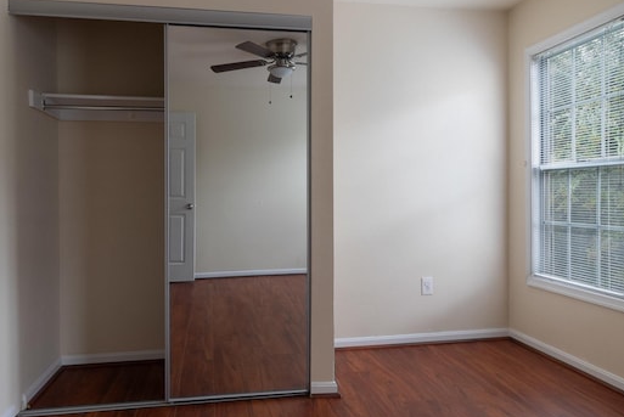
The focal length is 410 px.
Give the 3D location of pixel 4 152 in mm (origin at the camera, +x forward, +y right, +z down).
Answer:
(1936, -1523, -276)

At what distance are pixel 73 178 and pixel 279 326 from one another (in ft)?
5.48

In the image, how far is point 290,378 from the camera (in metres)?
2.42

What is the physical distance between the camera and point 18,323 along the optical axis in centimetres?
209

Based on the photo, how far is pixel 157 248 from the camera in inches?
110

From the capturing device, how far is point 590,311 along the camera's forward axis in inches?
107

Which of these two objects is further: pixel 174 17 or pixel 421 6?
pixel 421 6

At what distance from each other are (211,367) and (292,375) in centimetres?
48

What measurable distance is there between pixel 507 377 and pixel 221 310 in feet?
6.14

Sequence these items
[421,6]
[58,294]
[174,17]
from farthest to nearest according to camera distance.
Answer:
[421,6]
[58,294]
[174,17]

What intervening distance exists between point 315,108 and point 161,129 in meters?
1.13

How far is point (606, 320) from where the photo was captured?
2.62 m

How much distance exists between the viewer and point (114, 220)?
2.72 m

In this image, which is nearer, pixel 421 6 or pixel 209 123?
pixel 209 123

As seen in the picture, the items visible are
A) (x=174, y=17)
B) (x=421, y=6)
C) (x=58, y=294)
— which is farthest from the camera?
(x=421, y=6)

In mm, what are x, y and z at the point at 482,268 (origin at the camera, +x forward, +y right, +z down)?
(3365, 1368, 481)

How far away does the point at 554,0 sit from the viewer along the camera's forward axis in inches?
116

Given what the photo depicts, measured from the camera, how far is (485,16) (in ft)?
10.9

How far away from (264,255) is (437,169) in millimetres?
1632

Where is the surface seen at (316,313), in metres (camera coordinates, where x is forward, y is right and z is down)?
(2.39, 0.02, 0.61)

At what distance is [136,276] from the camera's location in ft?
9.08

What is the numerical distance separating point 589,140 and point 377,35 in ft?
5.29

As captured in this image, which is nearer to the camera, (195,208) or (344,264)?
(195,208)
